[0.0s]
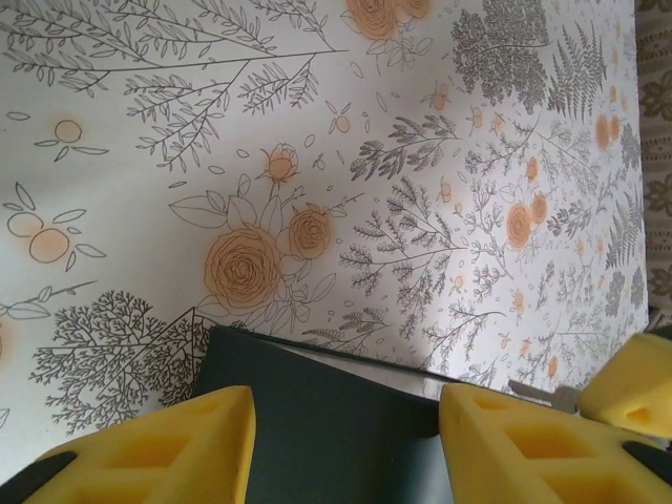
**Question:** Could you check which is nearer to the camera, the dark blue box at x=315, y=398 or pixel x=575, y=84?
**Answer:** dark blue box at x=315, y=398

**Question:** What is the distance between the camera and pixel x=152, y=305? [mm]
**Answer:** 170

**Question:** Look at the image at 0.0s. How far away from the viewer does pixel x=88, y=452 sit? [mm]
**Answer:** 65

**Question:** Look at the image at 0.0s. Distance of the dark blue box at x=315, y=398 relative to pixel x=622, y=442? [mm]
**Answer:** 78

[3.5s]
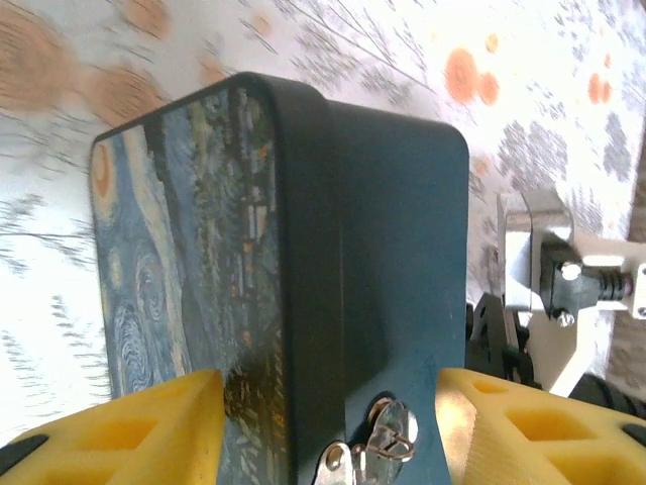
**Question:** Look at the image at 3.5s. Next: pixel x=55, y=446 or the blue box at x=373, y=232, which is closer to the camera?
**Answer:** pixel x=55, y=446

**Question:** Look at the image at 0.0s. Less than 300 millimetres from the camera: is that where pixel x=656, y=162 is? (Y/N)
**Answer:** N

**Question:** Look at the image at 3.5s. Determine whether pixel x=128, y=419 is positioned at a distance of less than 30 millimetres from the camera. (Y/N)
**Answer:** N

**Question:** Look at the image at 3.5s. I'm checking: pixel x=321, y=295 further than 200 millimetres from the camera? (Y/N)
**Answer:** N

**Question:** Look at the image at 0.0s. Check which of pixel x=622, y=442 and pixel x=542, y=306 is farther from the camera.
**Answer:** pixel x=542, y=306

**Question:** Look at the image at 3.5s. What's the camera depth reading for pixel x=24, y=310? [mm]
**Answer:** 155

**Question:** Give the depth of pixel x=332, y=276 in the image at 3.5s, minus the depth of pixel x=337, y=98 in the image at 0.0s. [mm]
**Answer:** -147

